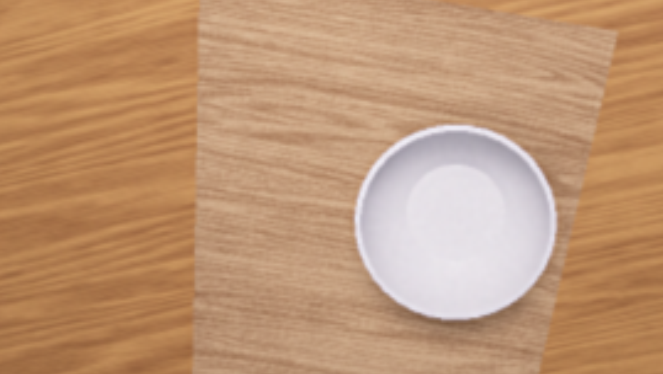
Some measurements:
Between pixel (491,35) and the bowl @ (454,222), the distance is 12.5 centimeters.
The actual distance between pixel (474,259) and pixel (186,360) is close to 23.7 centimeters.
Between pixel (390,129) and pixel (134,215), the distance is 19.3 centimeters.
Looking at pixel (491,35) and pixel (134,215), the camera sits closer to pixel (491,35).
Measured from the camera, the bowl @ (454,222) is 41.7 centimeters away.
